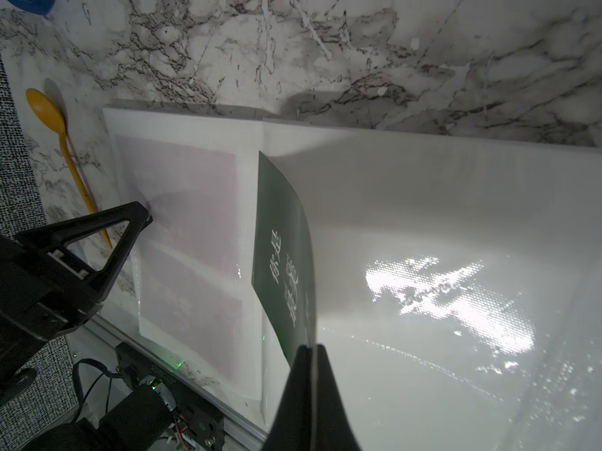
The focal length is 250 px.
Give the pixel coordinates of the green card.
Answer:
(282, 250)

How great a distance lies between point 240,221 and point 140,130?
124 millimetres

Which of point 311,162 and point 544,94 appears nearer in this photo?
point 544,94

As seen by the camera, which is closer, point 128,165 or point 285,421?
point 285,421

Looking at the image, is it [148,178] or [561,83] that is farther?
[148,178]

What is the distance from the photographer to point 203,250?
0.735ft

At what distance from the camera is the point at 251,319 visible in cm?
21.7

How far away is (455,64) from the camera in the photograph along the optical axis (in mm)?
114

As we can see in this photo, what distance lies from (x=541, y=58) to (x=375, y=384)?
191 mm

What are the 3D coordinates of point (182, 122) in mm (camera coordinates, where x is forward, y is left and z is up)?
(199, 91, 75)

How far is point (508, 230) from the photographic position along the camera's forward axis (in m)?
0.116

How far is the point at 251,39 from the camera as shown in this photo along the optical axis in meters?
0.162

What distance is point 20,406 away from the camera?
1.651ft

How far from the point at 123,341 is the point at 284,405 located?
17.06 inches

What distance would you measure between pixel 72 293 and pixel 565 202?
0.943 ft

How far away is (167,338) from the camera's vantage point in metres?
0.301

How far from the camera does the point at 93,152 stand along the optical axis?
292 mm

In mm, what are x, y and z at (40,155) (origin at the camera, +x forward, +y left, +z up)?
(361, 355, 89)
